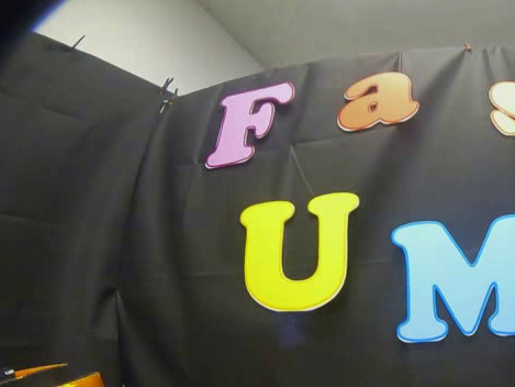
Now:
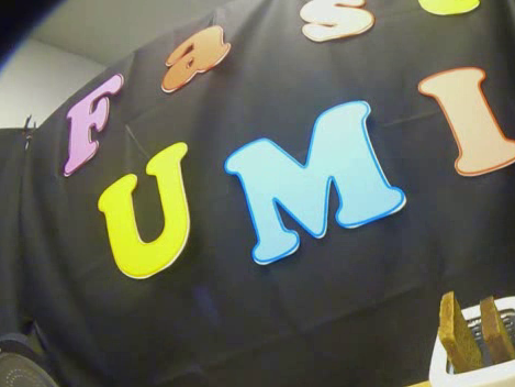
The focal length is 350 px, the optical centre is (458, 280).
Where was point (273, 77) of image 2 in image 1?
[454, 156]
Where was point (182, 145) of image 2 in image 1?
[354, 197]
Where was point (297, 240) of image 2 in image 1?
[445, 330]
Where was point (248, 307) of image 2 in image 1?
[377, 373]
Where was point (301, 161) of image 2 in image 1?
[470, 258]
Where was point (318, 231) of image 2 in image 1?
[469, 329]
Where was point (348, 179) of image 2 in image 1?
[509, 290]
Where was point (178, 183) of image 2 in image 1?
[342, 234]
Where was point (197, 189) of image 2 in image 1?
[357, 246]
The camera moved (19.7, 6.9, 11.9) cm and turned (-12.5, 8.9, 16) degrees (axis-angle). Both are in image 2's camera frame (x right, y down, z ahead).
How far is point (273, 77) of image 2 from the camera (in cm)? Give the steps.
Same point in image 1: (454, 156)
Lens distortion: too large to triangulate
Depth by eye ≈ 60.4 cm
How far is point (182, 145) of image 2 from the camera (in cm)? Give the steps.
Same point in image 1: (354, 197)
Lens distortion: too large to triangulate
Depth by eye ≈ 55.9 cm
